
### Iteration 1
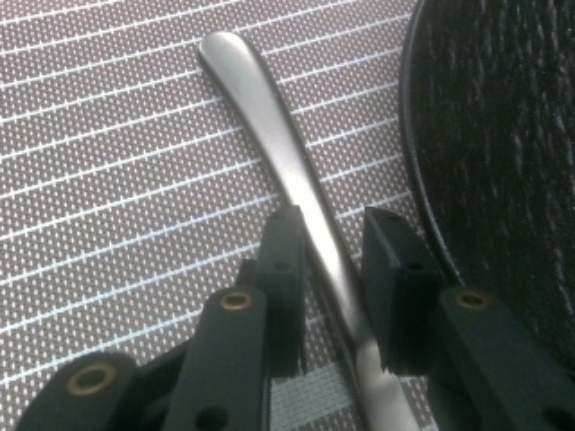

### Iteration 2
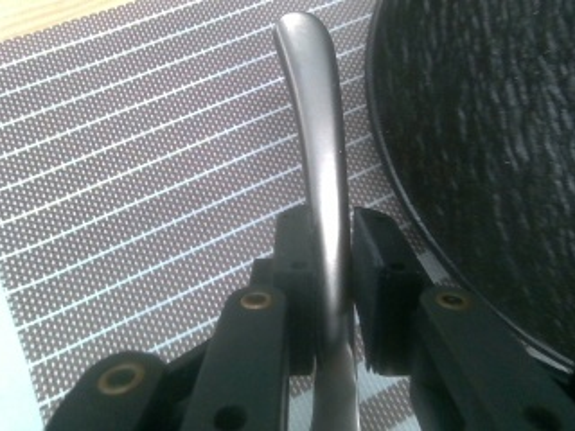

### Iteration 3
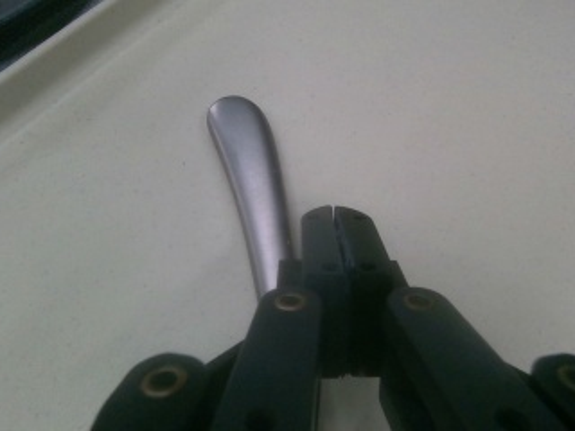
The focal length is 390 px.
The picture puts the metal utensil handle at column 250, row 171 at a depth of 12 centimetres.
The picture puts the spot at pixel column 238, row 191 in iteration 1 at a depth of 12 centimetres.
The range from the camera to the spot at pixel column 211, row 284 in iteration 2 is 14 centimetres.
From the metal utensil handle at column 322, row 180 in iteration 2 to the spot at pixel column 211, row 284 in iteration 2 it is 6 centimetres.
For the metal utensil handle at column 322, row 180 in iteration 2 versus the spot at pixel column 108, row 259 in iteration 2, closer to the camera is the metal utensil handle at column 322, row 180 in iteration 2.
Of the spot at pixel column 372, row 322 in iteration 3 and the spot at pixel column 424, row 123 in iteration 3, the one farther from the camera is the spot at pixel column 424, row 123 in iteration 3.
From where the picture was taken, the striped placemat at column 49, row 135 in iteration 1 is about 12 centimetres away.
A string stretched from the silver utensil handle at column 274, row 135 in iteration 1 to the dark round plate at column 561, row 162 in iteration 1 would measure 8 centimetres.
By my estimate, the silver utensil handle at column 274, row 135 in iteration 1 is 11 centimetres from the camera.
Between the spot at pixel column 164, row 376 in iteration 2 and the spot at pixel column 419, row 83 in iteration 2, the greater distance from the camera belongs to the spot at pixel column 419, row 83 in iteration 2.
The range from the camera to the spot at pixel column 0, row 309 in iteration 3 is 10 centimetres.
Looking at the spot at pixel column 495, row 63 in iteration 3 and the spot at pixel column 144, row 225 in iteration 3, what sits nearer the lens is the spot at pixel column 144, row 225 in iteration 3.
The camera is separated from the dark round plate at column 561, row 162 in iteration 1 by 11 centimetres.
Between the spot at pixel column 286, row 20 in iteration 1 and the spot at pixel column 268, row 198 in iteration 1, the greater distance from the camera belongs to the spot at pixel column 286, row 20 in iteration 1.
